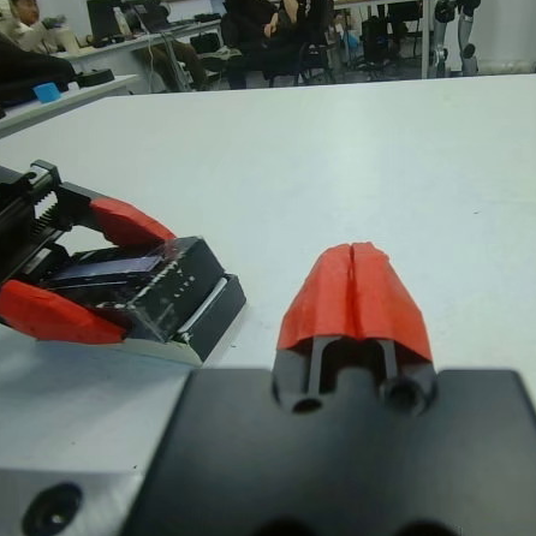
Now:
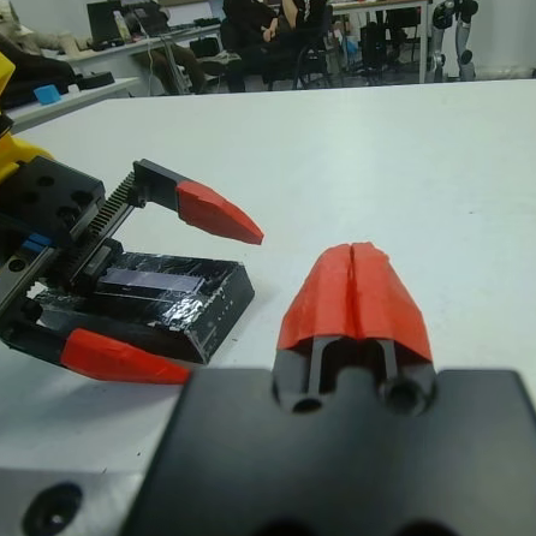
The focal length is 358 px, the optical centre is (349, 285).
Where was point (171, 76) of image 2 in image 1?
[171, 72]
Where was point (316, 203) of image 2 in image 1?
[320, 201]
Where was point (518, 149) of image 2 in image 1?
[521, 145]
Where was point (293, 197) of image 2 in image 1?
[297, 195]
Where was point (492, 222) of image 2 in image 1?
[494, 219]
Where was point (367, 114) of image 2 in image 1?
[369, 111]
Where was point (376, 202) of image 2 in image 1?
[379, 199]
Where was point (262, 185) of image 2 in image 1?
[266, 183]
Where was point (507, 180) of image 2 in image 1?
[510, 177]
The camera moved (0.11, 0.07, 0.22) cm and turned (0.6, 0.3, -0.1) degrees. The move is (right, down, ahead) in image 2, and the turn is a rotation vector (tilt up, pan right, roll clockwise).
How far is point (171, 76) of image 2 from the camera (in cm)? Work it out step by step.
Same point in image 1: (171, 72)
Lens distortion: small
With the camera's turn undone = (171, 72) rotated by (-0.6, -0.3, 0.1) degrees = (170, 76)
Parallax in x = 170 - 171 = -1 px, too small to triangulate
Depth: about 282.3 cm
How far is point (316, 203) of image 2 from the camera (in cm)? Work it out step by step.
Same point in image 1: (320, 201)
Lens distortion: small
With the camera's turn undone = (320, 201) rotated by (-0.6, -0.3, 0.1) degrees = (318, 205)
Parallax in x = 318 - 316 = 2 px, too small to triangulate
Depth: about 28.4 cm
